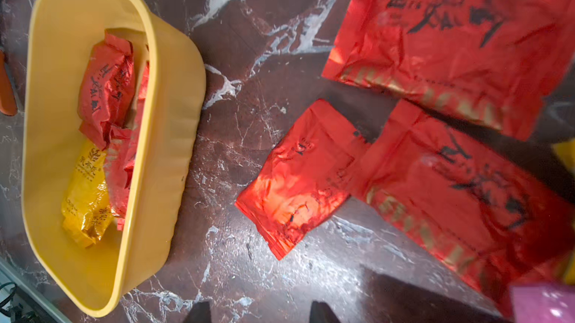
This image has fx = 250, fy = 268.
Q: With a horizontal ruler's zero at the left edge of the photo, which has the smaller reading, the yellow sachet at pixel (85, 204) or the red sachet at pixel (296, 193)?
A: the yellow sachet
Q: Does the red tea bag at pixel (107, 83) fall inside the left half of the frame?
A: yes
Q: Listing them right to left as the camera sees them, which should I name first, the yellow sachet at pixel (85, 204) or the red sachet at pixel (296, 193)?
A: the red sachet
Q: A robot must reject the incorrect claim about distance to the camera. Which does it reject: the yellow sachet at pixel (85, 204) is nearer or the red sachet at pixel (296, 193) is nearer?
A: the yellow sachet is nearer
